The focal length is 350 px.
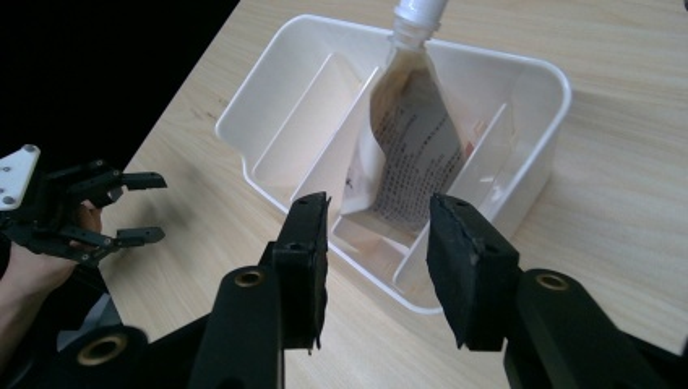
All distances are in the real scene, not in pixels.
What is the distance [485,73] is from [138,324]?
0.437 metres

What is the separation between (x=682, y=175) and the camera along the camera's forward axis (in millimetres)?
203

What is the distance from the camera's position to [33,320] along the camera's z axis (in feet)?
1.393

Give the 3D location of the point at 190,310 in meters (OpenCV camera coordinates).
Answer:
(-0.160, 0.122, 0.369)

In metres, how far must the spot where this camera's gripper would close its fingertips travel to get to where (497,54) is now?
0.131

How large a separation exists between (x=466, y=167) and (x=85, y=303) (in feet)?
5.059

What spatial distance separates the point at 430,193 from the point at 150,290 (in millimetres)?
369

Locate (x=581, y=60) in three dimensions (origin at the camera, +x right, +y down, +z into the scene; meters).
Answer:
(0.173, -0.097, 0.254)

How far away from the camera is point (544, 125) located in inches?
8.06

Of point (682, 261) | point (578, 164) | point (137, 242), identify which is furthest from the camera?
point (137, 242)

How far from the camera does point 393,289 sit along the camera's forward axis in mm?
214

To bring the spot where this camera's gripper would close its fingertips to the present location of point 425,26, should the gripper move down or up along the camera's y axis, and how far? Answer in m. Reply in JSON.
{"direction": "up", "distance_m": 0.066}

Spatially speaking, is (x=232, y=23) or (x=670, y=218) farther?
(x=232, y=23)

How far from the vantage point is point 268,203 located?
0.363m

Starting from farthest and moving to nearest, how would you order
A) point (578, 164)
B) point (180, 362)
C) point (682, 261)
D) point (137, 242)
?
1. point (137, 242)
2. point (578, 164)
3. point (682, 261)
4. point (180, 362)

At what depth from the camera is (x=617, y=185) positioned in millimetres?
217

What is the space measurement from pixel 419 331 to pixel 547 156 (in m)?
0.142

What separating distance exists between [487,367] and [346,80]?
0.253 m

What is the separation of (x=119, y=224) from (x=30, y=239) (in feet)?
0.576

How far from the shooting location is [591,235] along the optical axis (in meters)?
0.214

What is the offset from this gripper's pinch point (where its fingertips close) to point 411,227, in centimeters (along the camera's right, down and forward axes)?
(3.0, 1.3, 9.0)

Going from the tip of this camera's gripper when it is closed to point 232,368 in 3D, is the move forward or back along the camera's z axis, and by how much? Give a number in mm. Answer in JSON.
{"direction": "back", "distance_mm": 63}

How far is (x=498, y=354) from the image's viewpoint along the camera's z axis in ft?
0.713

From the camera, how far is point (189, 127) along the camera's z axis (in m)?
0.496

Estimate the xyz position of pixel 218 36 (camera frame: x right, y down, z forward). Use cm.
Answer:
(-19.4, -24.5, 54.5)

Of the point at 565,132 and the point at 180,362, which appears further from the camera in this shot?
the point at 565,132
